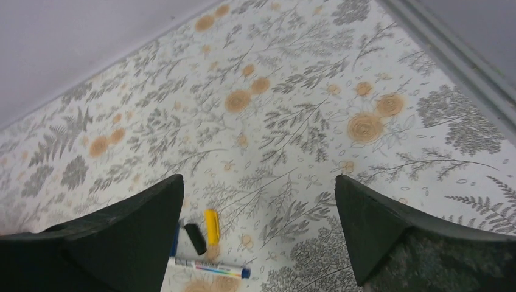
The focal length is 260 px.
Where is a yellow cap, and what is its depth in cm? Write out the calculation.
Pixel: (210, 214)
Edge pixels: (210, 210), (215, 244)
Size in the image = sqrt((215 - 210)^2 + (244 - 210)^2) = 34 px
Real size: about 4.0 cm
Depth = focal length * real size / size in the image = 260 * 4.0 / 34 = 30.6 cm
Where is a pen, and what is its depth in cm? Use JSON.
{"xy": [230, 271], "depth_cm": 29.5}
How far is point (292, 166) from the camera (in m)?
0.32
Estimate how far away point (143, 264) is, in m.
0.10
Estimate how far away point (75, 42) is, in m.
0.49
